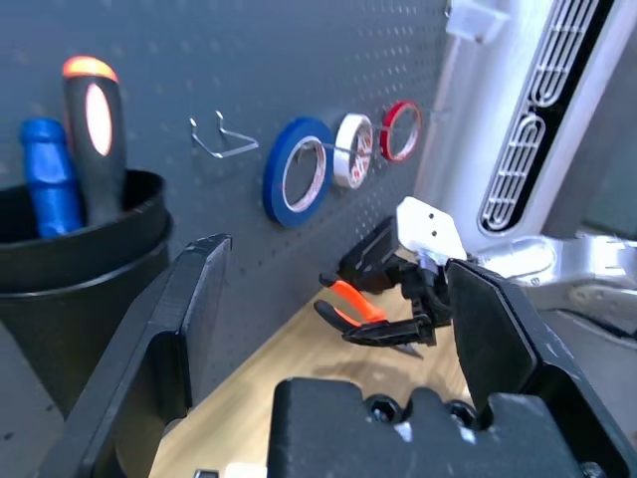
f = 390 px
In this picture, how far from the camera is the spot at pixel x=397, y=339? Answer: 37.9 centimeters or so.
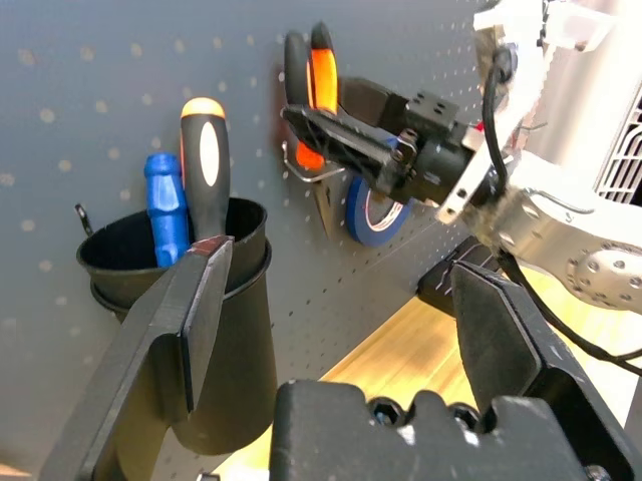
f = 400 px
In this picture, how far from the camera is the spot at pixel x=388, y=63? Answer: 35.6 centimeters or so.
